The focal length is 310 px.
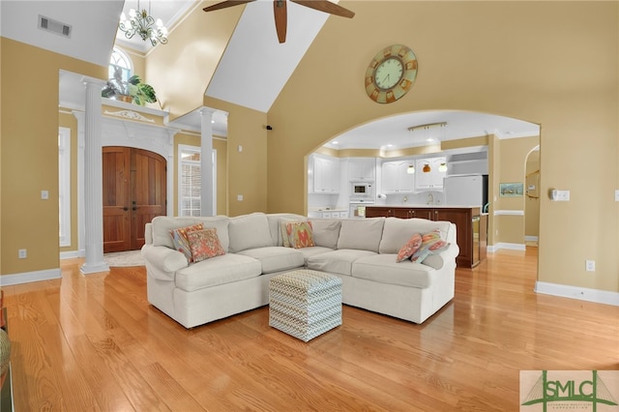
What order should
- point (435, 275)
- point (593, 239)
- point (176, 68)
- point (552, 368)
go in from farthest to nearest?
point (176, 68)
point (593, 239)
point (435, 275)
point (552, 368)

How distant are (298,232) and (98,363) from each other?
2458 millimetres

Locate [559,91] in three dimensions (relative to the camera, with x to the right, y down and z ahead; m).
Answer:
(2.90, -1.33, 3.54)

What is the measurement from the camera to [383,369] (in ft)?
6.65

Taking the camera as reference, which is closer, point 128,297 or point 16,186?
point 128,297

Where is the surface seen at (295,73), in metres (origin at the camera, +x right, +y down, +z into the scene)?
(-0.28, -2.68, 6.14)

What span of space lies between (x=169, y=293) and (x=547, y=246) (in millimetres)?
4290

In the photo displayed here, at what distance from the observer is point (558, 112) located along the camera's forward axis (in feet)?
11.7

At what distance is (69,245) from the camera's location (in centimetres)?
600

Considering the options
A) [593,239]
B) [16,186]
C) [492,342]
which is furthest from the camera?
[16,186]

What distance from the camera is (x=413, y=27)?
4.53 metres

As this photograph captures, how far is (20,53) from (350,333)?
5.54m

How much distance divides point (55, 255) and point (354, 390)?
4.80 m

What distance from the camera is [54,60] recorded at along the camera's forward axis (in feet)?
14.6

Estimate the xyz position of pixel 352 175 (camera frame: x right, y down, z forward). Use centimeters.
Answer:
(136, -96, 964)

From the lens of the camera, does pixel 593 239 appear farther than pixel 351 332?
Yes

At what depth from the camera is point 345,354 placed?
2.23 m

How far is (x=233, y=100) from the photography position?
5.84 meters

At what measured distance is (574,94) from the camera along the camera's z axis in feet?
11.3

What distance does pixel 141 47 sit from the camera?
735 cm

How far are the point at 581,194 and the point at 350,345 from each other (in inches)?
127

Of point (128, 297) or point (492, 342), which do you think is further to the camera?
point (128, 297)

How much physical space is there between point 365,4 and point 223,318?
16.9 ft
